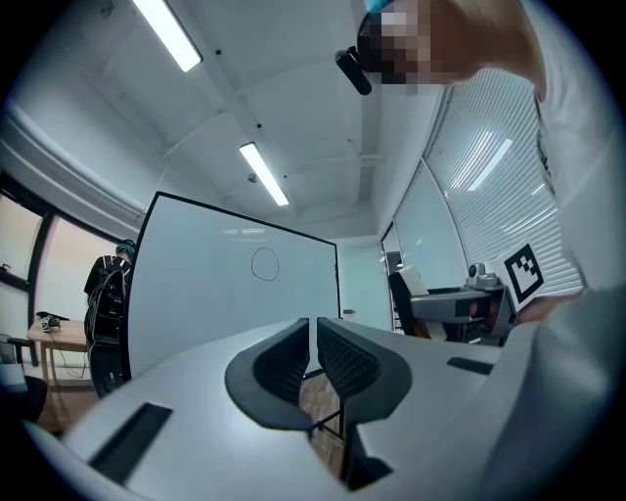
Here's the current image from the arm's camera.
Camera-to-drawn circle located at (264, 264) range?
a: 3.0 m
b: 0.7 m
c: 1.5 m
b
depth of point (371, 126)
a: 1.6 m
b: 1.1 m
a
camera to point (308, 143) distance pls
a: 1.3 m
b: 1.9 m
b
